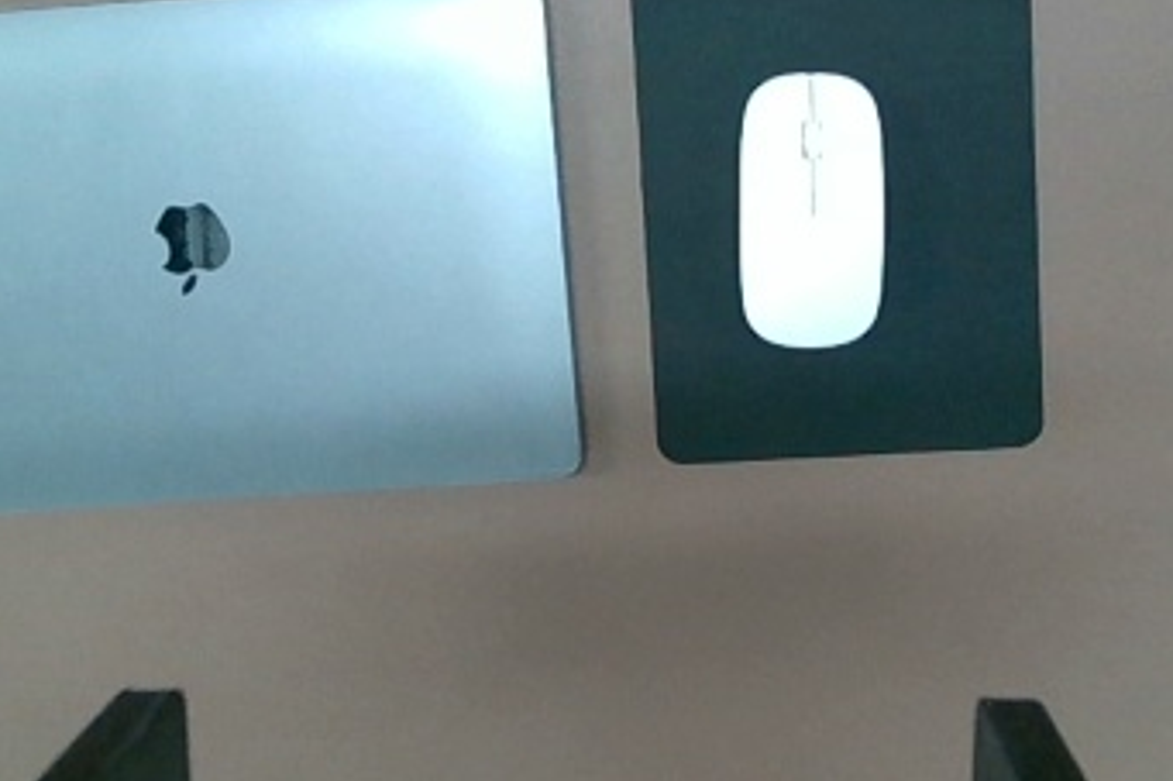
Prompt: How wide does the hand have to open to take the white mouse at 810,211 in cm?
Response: About 5.8 cm.

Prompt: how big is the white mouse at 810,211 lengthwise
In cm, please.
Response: About 11.5 cm.

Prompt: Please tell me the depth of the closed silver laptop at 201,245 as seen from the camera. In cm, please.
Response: About 55.5 cm.

